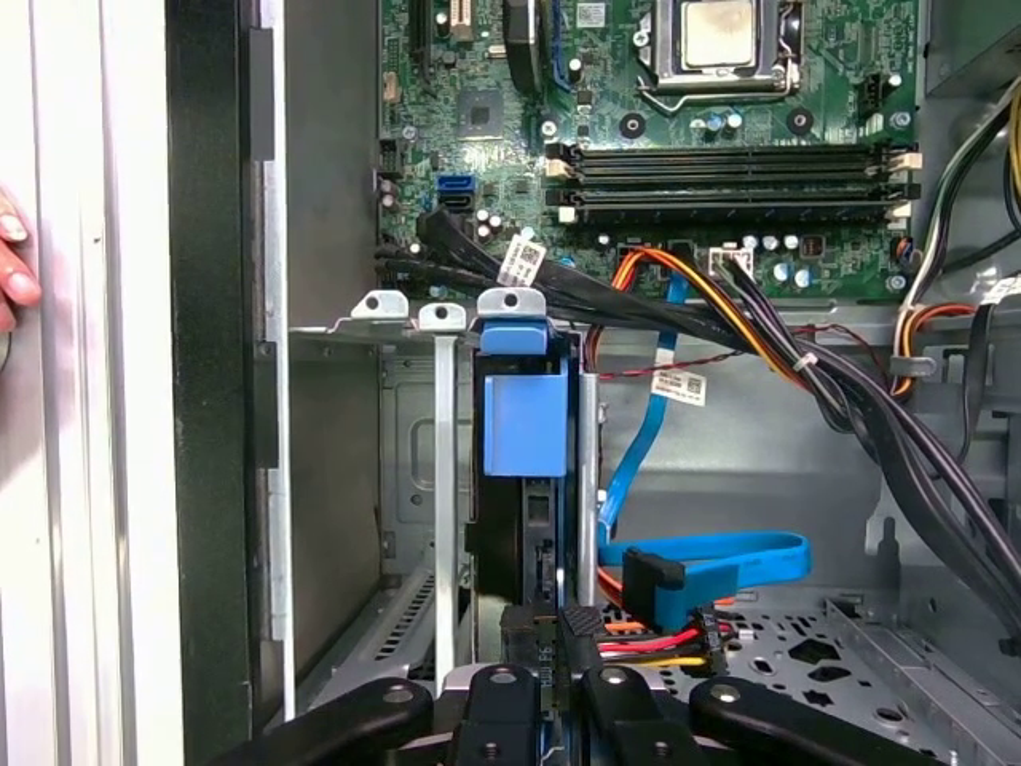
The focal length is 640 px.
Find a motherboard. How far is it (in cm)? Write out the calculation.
Location: (707, 131)
Opposite edges: (380, 150), (914, 150)
Span in pixels = 914 - 380 = 534 px
Real span ≈ 23.8 cm
Depth = focal length · real span / span in pixels = 640 · 23.8 / 534 = 28.5 cm
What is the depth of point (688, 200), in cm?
28.2
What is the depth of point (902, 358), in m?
0.265
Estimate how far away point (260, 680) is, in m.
0.160
